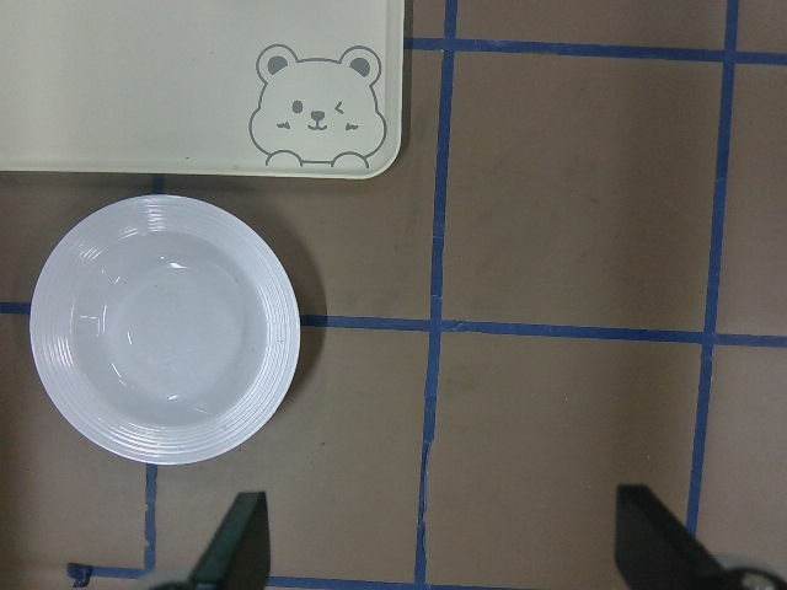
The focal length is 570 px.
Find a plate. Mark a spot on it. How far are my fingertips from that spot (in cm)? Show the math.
Where the fingertips would meet: pixel (438, 500), depth ~ 16.0 cm
Plate: pixel (165, 325), depth ~ 49.6 cm
Ahead = object depth - fingertip depth = 49.6 - 16.0 = 33.6 cm
Right of the fingertips ~ -21.2 cm
Down from the fingertips ~ -3.2 cm
Distance = sqrt(ahead**2 + right**2 + down**2) = sqrt(33.6**2 + (-21.2)**2 + (-3.2)**2) = 39.9 cm
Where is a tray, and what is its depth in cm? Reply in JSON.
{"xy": [178, 86], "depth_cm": 48.6}
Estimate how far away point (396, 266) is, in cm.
49.6
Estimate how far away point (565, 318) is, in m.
0.497
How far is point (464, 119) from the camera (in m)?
0.487
